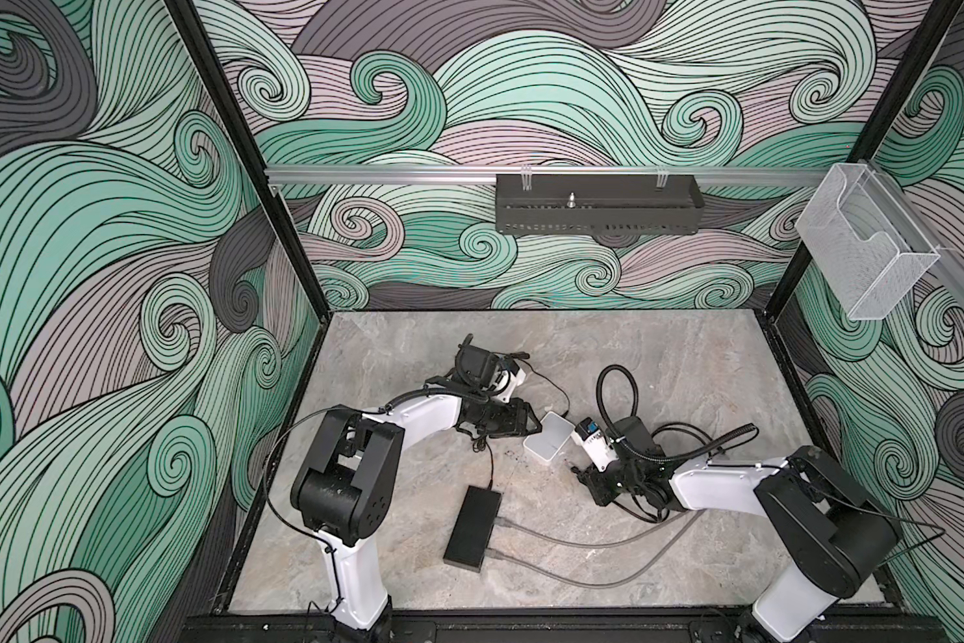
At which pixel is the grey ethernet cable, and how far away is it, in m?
(504, 522), 0.873 m
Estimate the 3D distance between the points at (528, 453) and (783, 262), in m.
0.80
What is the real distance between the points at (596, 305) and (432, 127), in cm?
60.6
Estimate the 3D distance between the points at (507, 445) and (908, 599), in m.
0.78
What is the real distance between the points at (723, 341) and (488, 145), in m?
0.73
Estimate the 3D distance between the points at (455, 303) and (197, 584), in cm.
78.4
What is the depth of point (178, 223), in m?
0.77
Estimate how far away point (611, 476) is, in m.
0.82
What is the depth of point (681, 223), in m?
0.94
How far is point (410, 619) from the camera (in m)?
0.79
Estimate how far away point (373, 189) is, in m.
1.03
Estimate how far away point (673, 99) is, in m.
0.89
